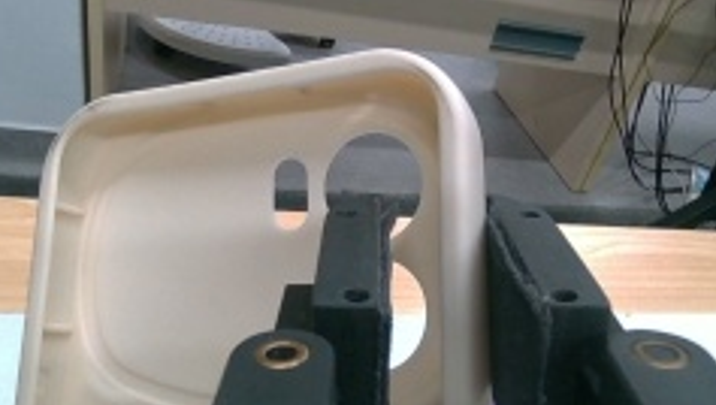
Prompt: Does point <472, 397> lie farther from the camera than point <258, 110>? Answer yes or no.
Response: No

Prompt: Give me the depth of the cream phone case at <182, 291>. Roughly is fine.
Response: I'd say 15cm.

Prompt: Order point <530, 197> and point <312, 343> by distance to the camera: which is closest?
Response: Point <312, 343> is in front.

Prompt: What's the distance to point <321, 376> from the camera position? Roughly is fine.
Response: The depth is 7cm.

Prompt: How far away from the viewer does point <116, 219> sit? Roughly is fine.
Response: Roughly 16cm.

